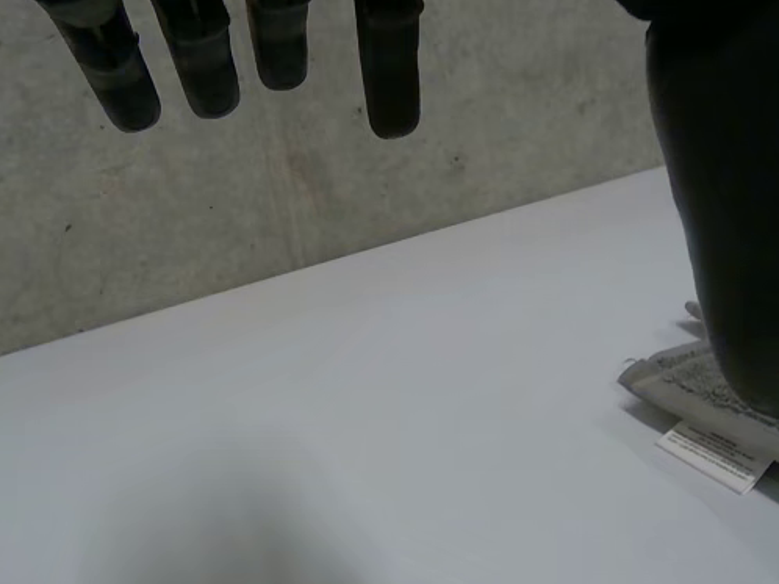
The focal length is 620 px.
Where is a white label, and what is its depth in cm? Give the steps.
Pixel: (715, 454)
Edges: (667, 432), (758, 478)
Size in pixels = sqrt((758 - 667)^2 + (478 - 432)^2) = 102 px
Real size ≈ 4.4 cm
Depth = focal length * real size / size in pixels = 620 * 4.4 / 102 = 26.7 cm
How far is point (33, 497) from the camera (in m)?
0.330
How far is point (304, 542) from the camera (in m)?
0.266
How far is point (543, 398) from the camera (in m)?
0.344
